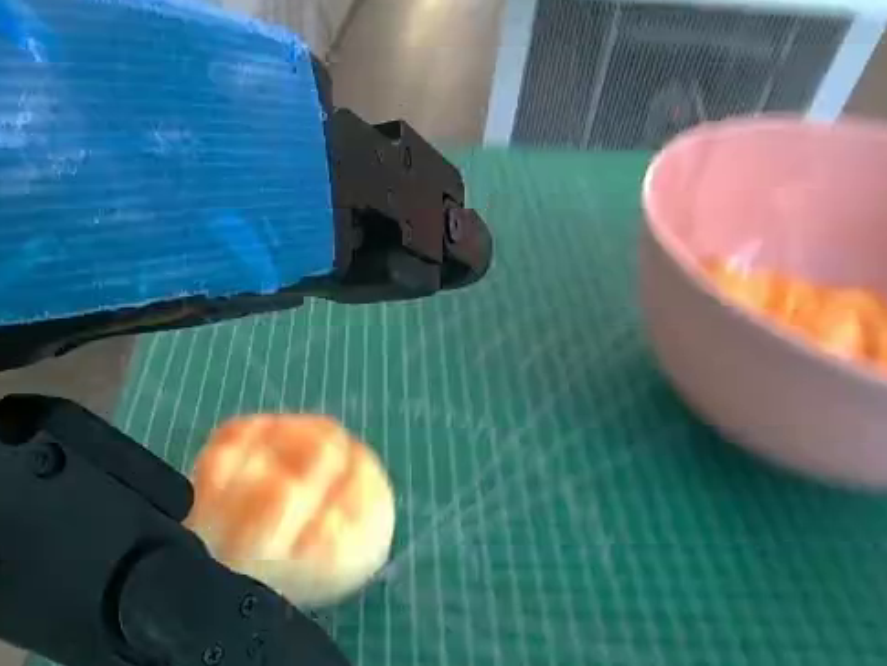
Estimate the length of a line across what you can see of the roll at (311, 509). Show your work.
True size ≈ 7.7 cm
Edge pixels: (201, 448), (389, 553)
Size in pixels = √((389 − 201)² + (553 − 448)²) = 215 px
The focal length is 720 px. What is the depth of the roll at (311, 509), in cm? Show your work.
Depth = focal length × true size ÷ size in pixels = 720 × 7.7 ÷ 215 = 25.8 cm
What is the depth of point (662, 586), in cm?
28.0
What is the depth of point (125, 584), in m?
0.085
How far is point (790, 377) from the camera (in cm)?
23.2
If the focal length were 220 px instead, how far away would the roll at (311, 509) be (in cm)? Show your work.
Depth = focal length × true size ÷ size in pixels = 220 × 7.7 ÷ 215 = 7.9 cm
